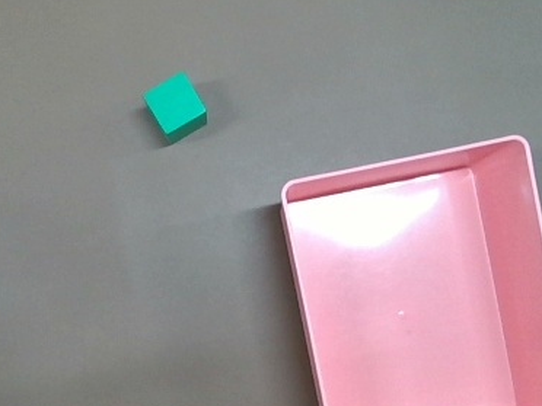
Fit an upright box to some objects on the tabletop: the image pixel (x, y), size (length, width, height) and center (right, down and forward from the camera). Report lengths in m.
green cube: [175, 105], [0.054, 0.051, 0.050], [-0.102, -0.097, 0.622] m

